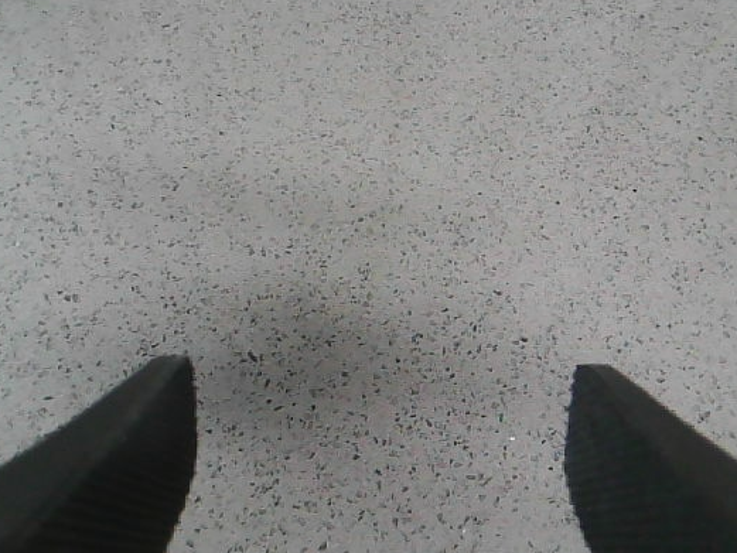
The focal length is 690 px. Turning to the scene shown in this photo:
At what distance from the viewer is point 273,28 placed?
0.380m

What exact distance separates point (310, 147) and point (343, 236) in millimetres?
53

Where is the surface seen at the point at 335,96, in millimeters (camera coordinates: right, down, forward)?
(-17, -94, 362)

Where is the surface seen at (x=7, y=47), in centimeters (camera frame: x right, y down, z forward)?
(-18.9, -12.0, 36.7)

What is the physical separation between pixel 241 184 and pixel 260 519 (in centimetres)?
15.3

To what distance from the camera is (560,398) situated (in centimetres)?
29.8

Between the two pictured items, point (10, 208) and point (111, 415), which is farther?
point (10, 208)

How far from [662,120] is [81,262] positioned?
0.298 m

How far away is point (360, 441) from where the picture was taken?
287 millimetres

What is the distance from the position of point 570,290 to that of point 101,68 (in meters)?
0.263

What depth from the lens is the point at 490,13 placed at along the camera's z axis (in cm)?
39.2

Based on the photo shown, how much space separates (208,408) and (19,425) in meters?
0.074

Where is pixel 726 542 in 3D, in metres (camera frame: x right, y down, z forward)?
(0.036, 0.027, 0.071)

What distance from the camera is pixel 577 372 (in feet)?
0.369

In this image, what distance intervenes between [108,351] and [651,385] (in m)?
0.232

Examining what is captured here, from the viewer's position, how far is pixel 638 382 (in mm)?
303

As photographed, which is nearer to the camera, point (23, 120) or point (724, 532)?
point (724, 532)

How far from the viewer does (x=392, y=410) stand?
0.292m

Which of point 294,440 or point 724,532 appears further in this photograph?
point 294,440

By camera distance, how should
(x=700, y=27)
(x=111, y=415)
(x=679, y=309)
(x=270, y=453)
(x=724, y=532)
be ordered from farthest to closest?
(x=700, y=27)
(x=679, y=309)
(x=270, y=453)
(x=111, y=415)
(x=724, y=532)

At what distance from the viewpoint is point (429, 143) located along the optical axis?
13.86 inches

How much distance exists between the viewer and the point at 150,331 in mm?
304

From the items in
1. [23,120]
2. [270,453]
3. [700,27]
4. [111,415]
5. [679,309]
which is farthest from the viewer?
[700,27]
